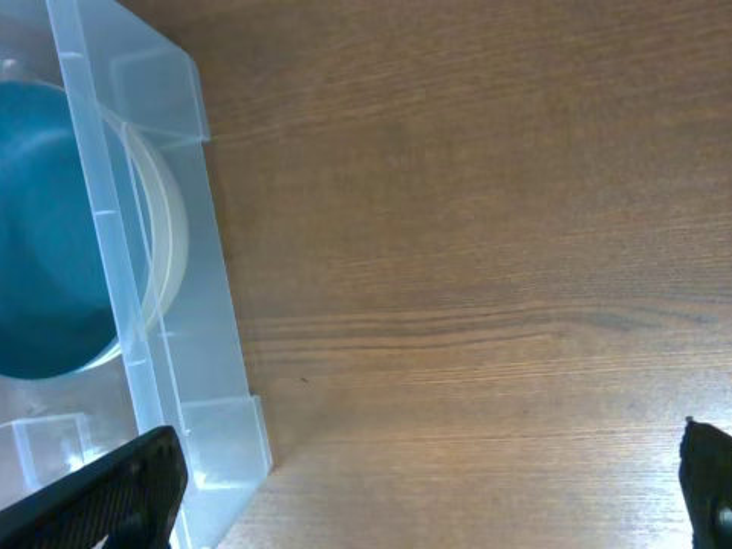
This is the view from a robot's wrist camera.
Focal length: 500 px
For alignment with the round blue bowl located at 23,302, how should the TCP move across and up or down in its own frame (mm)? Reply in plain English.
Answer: In the gripper frame, pointing the fingers straight at the round blue bowl located at 23,302 calls for a shift of 318 mm left and 112 mm down.
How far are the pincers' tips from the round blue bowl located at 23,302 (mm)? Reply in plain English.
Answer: The separation between the fingertips and the round blue bowl located at 23,302 measures 431 mm.
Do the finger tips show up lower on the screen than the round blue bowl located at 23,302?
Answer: Yes.
